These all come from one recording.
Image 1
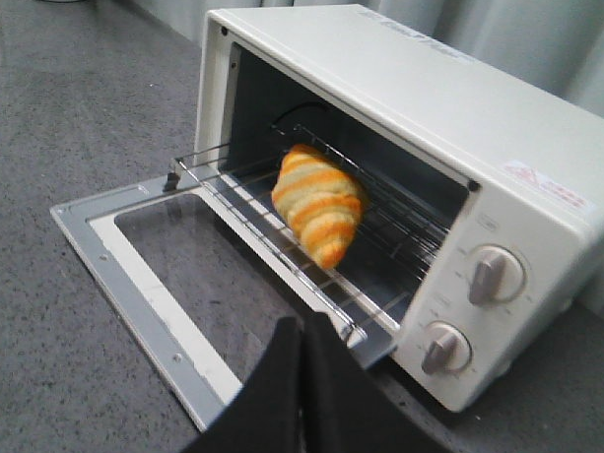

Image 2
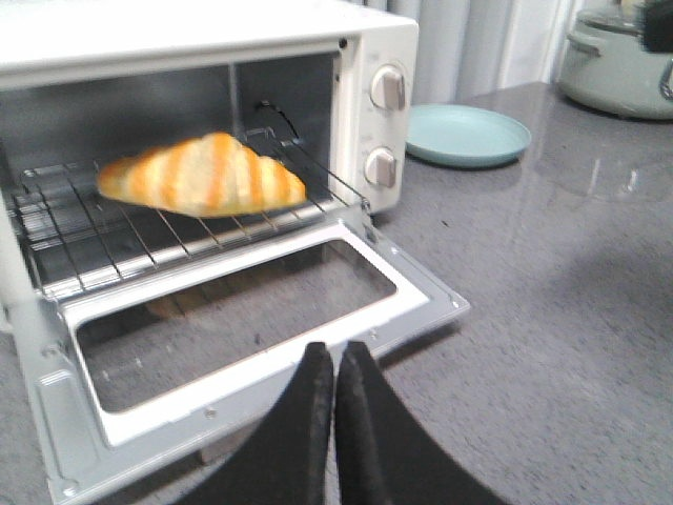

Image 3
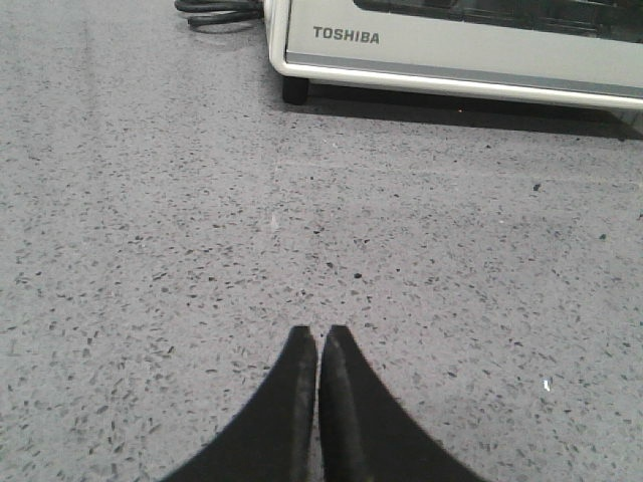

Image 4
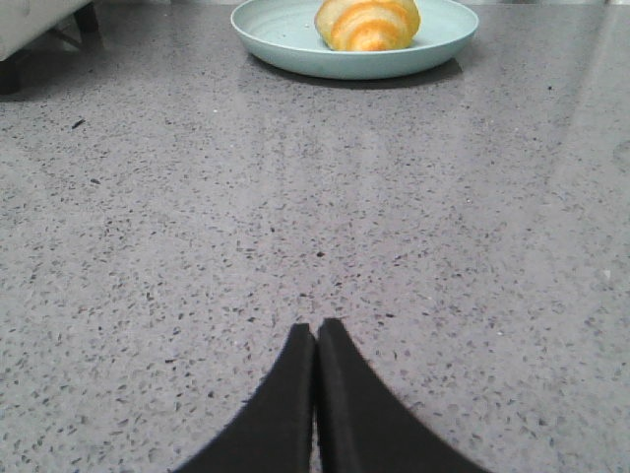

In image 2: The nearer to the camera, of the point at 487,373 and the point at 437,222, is the point at 487,373.
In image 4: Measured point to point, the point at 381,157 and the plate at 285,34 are 220 millimetres apart.
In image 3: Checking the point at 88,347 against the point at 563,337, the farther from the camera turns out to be the point at 563,337.
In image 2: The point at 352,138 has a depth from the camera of 460 millimetres.
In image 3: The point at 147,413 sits 146 millimetres from the camera.
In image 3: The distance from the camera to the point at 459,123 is 351 millimetres.
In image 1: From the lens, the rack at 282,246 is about 453 millimetres away.
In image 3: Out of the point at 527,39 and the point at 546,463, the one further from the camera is the point at 527,39.
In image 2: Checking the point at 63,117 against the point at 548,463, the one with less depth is the point at 548,463.
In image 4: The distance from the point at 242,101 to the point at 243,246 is 155 millimetres.
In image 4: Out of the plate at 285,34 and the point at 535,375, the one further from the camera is the plate at 285,34.
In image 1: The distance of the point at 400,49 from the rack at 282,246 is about 216 millimetres.
